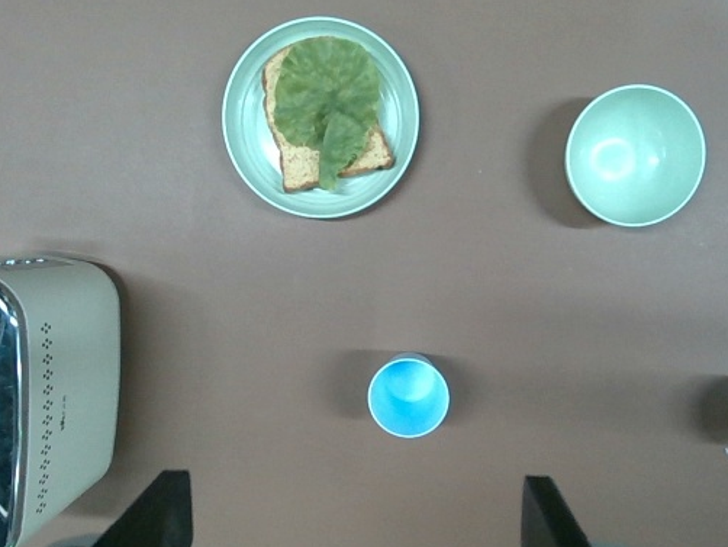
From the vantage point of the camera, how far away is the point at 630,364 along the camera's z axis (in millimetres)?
598

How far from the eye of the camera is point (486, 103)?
0.589 m

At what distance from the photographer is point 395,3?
1.929ft

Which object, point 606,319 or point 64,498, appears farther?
point 606,319

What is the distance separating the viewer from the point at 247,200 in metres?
0.611

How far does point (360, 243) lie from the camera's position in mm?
607

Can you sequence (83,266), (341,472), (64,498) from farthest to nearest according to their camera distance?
1. (341,472)
2. (83,266)
3. (64,498)

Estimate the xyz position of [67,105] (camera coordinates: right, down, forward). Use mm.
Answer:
(-313, -178, 615)

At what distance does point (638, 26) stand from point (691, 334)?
0.331m

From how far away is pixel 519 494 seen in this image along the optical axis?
0.615 meters

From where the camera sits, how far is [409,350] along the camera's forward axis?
61.2 cm

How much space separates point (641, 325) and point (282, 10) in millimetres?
508

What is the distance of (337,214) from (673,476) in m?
0.475

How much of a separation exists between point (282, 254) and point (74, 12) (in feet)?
1.083

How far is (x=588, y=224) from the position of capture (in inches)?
23.27

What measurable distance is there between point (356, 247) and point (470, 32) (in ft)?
0.830

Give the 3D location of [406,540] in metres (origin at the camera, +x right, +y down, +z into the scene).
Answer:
(0.049, 0.304, 0.626)

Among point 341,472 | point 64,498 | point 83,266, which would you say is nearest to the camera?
point 64,498

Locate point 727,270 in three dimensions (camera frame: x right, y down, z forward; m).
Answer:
(0.394, -0.003, 0.586)

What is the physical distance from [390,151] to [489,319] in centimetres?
20.7

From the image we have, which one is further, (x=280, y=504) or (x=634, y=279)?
(x=280, y=504)

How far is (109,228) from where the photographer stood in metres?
0.621
